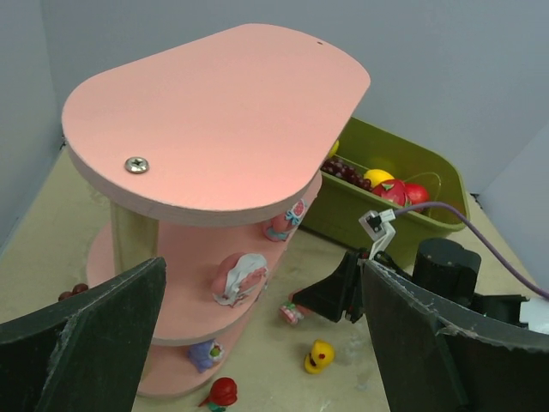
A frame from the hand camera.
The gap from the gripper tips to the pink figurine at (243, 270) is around 6 inches.
